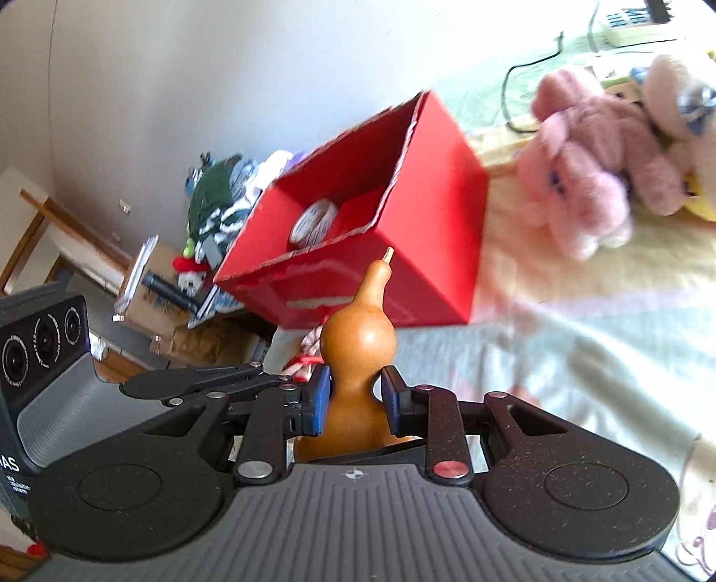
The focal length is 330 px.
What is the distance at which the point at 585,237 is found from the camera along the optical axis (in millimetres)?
199

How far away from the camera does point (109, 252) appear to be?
2.064 metres

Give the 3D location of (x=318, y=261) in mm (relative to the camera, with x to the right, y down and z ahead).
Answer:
(-29, -23, 260)

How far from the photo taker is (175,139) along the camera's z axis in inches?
38.54

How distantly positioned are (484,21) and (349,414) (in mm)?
714

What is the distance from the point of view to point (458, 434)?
0.069 m

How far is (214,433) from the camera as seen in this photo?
0.236 feet

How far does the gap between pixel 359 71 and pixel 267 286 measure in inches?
23.50

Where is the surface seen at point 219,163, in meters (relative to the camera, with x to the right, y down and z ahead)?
(-0.397, -0.371, 0.868)

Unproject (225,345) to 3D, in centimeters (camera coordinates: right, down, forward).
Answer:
(-56.8, 23.8, 136.9)

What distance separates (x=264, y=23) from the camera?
574 mm

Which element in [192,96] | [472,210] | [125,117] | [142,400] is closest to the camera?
[142,400]

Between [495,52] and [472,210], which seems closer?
[472,210]

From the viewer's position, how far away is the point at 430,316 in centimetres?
28.5

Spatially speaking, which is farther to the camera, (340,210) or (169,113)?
(169,113)

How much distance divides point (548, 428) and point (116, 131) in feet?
5.061

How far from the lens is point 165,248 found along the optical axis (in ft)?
4.095

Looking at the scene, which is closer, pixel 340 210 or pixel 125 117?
pixel 340 210

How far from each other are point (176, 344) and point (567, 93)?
1431 mm

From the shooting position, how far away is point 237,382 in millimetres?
175

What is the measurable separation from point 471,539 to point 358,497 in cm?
2.0

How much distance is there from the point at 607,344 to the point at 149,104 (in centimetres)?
129.5

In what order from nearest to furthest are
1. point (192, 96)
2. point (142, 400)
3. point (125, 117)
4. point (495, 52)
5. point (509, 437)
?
point (509, 437), point (142, 400), point (495, 52), point (192, 96), point (125, 117)
